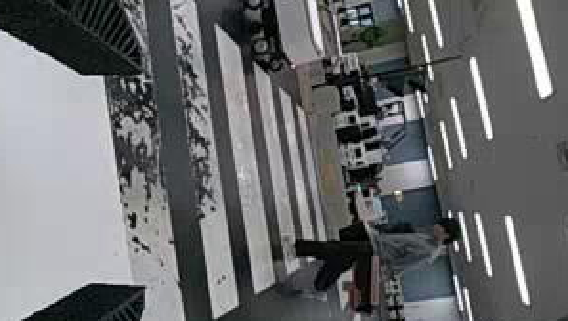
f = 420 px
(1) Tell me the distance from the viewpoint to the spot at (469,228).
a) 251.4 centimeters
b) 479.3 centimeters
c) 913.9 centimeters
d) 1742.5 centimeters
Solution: c) 913.9 centimeters
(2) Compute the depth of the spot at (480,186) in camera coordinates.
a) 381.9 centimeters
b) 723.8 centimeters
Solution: b) 723.8 centimeters
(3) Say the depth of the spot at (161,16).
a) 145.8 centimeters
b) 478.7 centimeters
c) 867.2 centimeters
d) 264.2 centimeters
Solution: d) 264.2 centimeters
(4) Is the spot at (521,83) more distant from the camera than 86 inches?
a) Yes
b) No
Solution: a) Yes
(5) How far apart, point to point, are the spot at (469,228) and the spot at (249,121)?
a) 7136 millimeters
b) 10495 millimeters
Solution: a) 7136 millimeters
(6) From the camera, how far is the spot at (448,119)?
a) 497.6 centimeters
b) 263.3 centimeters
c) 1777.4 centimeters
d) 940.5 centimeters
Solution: d) 940.5 centimeters
